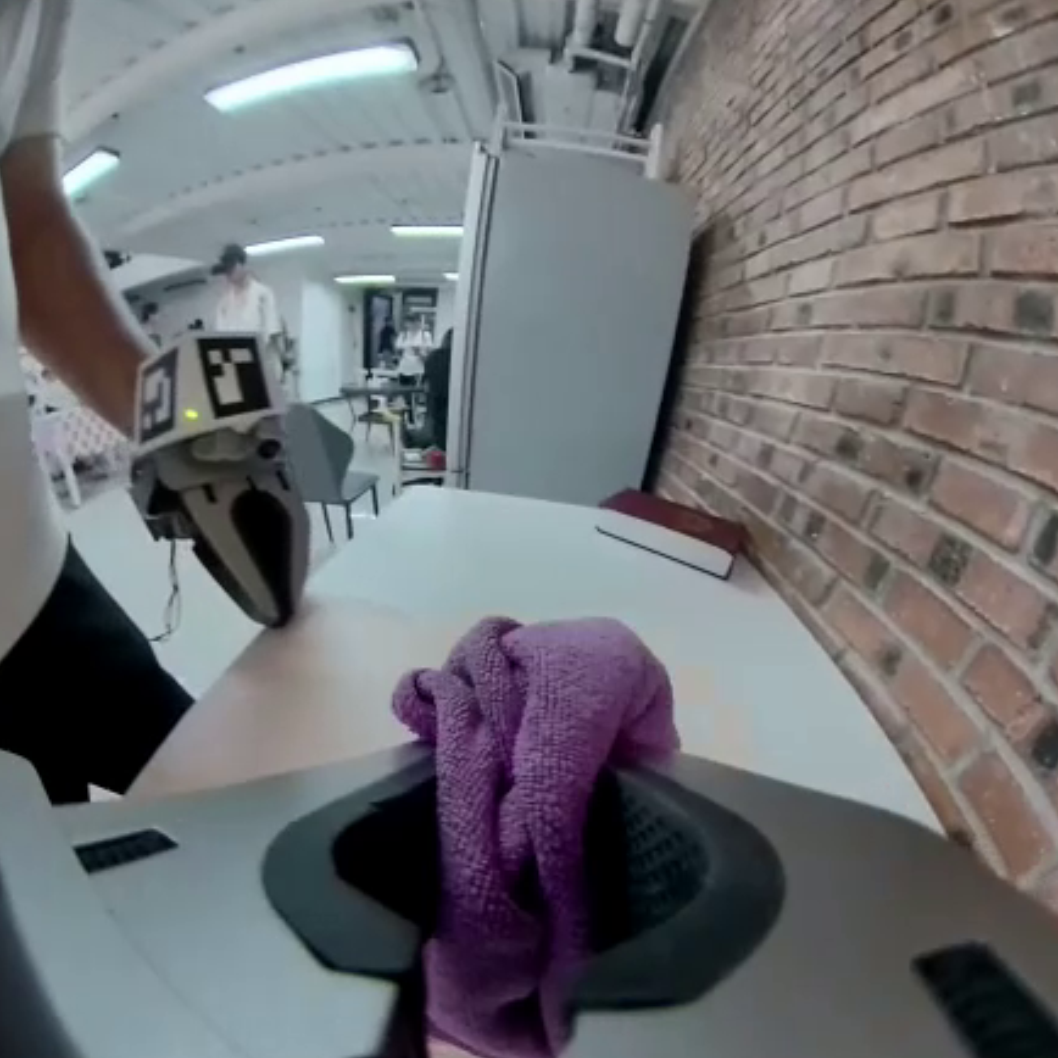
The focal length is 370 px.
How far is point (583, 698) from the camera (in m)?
0.084
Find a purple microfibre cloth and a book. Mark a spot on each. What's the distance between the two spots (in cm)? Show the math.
Purple microfibre cloth: pixel (527, 710), depth ≈ 8.1 cm
Book: pixel (705, 542), depth ≈ 50.6 cm
Gap across the image ≈ 26.8 cm
Depth gap = 50.6 - 8.1 = 42.5 cm
Distance = sqrt(gap across the image^2 + depth gap^2) = sqrt(26.8^2 + 42.5^2) = 50.2 cm
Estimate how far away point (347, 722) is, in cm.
17.8
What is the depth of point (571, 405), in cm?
93.4
